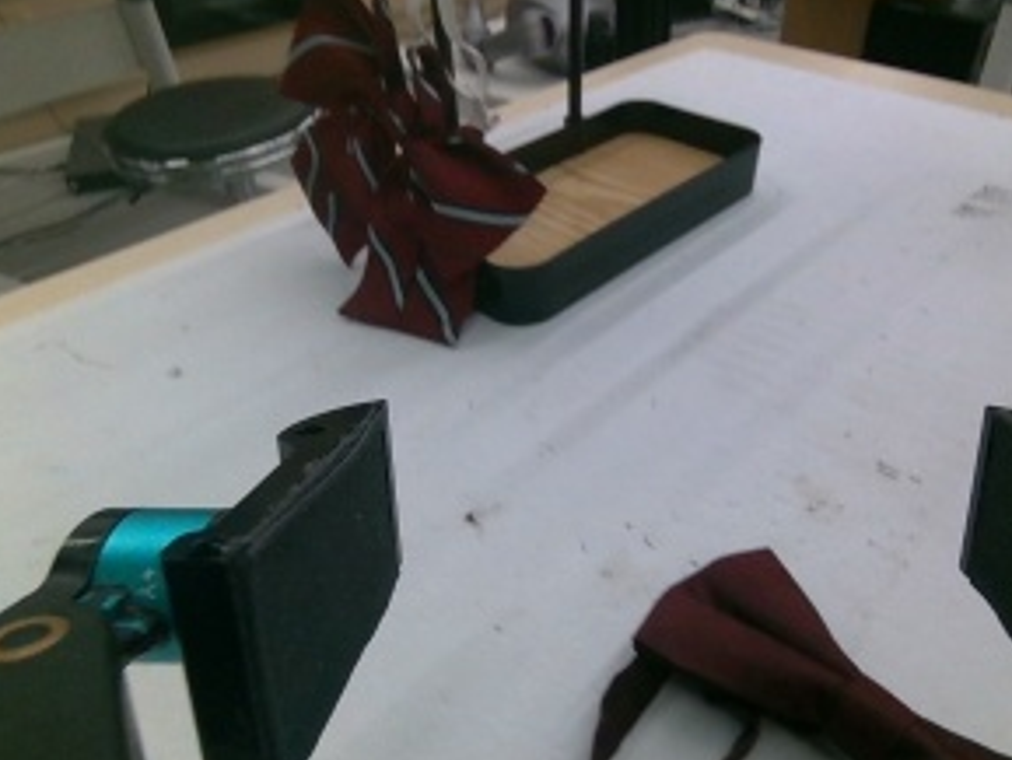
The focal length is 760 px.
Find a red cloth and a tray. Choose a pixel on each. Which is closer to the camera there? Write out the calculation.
Red cloth: pixel (421, 197), depth ~ 31.1 cm
Tray: pixel (646, 169), depth ~ 43.9 cm
Comparison: 31.1 < 43.9
Closer: red cloth
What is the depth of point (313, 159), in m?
0.363
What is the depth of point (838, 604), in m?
0.228
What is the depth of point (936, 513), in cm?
25.6
